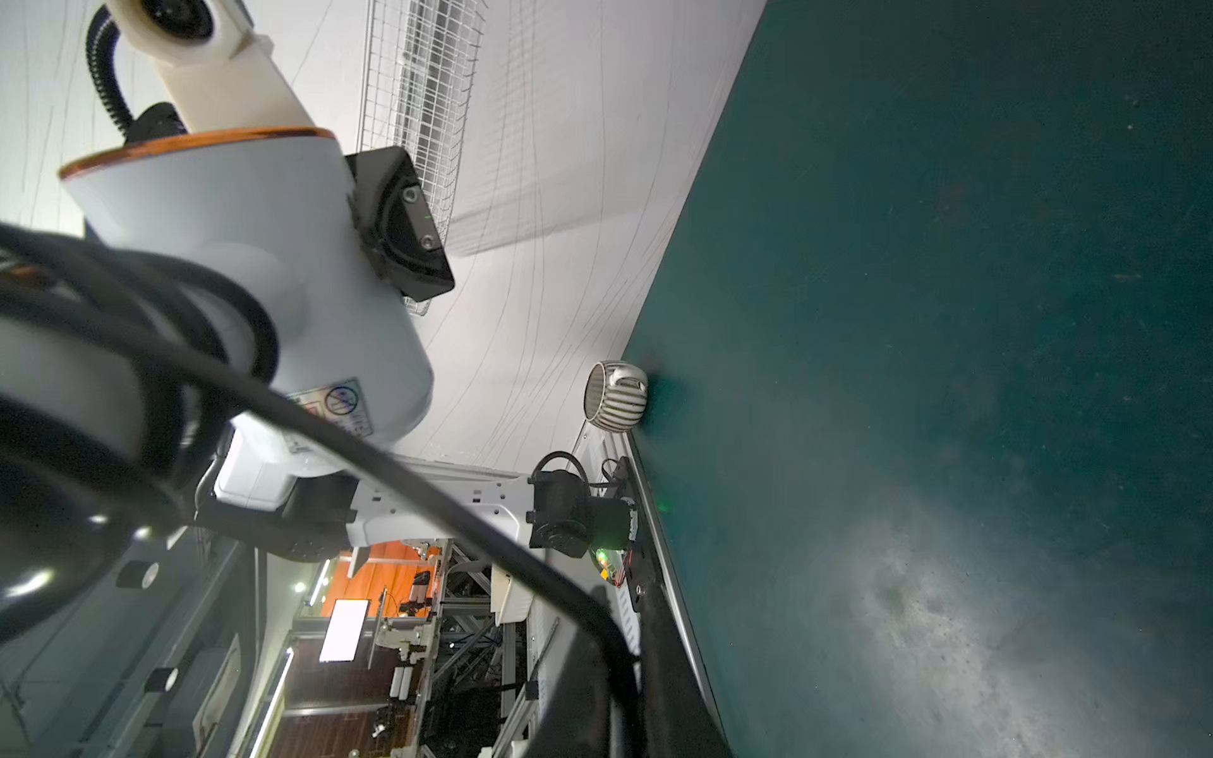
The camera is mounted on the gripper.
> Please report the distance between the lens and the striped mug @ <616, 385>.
It's 61.2 cm away.
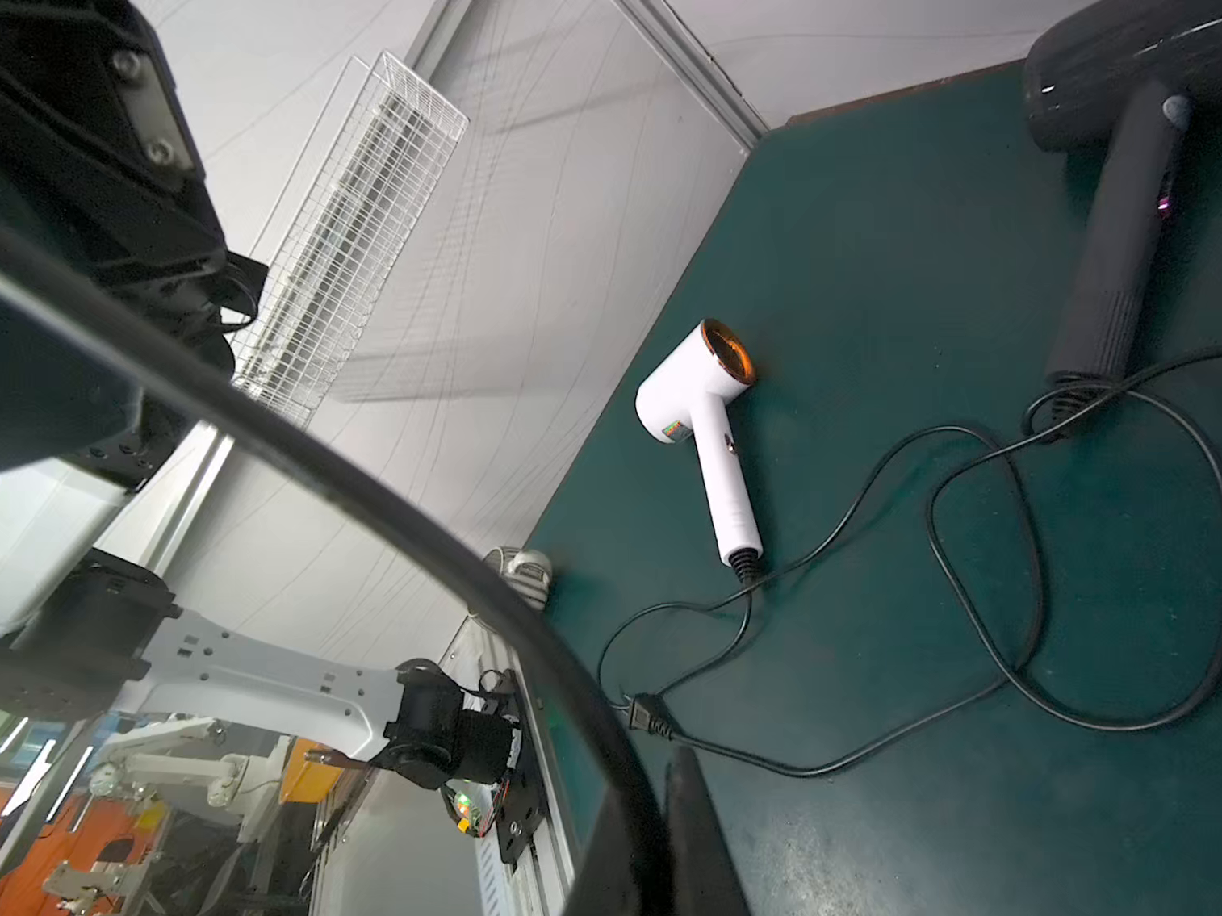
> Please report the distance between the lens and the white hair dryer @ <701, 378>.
It's 52.4 cm away.
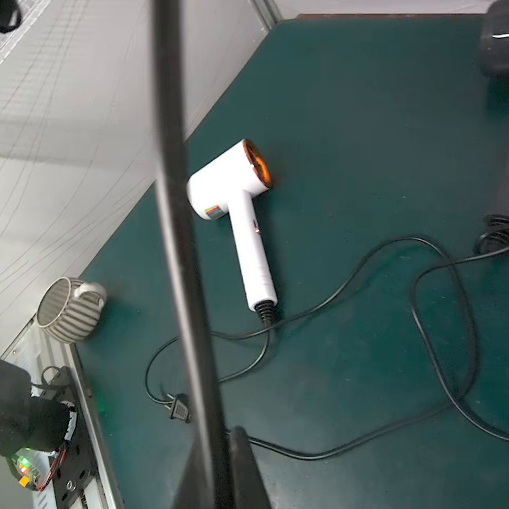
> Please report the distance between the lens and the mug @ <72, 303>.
It's 57.9 cm away.
